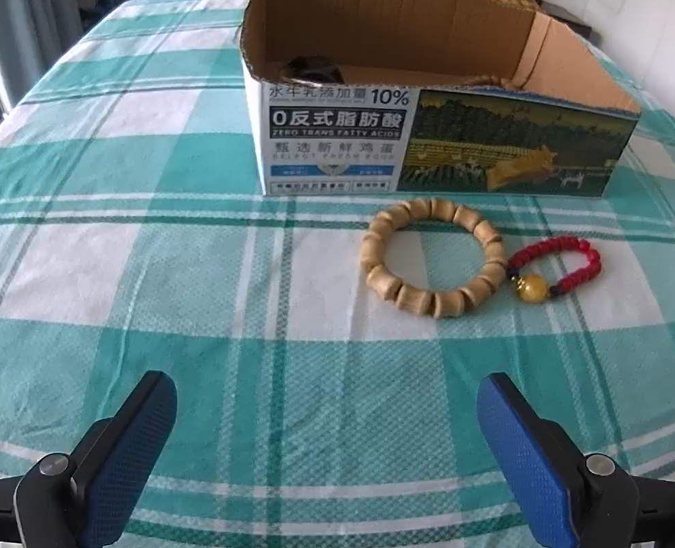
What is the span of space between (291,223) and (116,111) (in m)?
0.214

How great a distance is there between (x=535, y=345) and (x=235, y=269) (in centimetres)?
16.9

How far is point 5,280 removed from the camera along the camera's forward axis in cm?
20.0

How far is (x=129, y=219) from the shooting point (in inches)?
9.49

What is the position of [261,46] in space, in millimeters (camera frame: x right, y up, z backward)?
(-64, 192, -318)

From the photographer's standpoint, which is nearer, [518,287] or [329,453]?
[329,453]

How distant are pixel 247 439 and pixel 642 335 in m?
0.242

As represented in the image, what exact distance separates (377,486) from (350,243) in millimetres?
135

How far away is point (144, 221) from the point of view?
0.241m

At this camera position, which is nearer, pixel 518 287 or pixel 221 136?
pixel 518 287

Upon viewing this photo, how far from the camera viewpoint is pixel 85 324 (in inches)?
7.56

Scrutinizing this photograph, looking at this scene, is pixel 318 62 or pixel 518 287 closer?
pixel 518 287

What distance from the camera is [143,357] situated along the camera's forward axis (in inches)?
7.31

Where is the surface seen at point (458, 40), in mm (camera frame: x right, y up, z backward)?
(126, 237, -375)

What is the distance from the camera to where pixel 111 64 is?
383 mm

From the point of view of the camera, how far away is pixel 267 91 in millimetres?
206

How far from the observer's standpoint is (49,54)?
125.6cm

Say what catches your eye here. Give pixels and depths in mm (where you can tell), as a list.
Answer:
- checked counter (123, 289): 209 mm
- red bead bracelet (558, 265)
- open cardboard box (438, 138): 241 mm
- wooden bead bracelet (433, 258)
